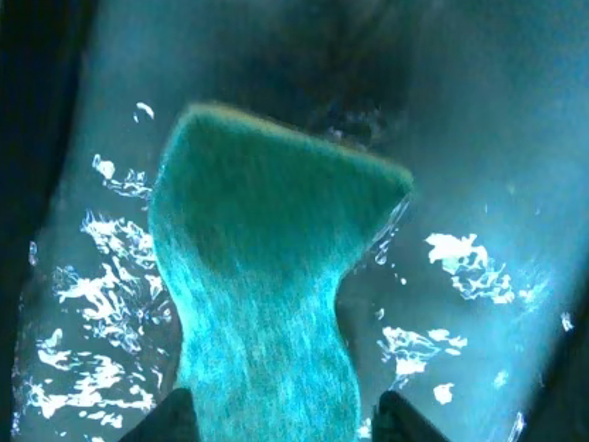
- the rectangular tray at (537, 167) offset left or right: Right by 0.081 metres.
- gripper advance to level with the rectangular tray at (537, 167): 0.072 metres.
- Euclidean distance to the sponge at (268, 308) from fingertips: 0.033 metres.
